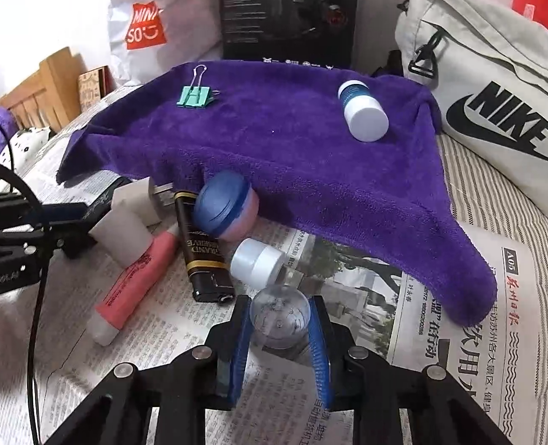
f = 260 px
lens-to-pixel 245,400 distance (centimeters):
10
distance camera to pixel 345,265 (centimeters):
14
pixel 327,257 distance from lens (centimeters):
15
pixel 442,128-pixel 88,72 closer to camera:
pixel 442,128
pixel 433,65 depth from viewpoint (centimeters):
20
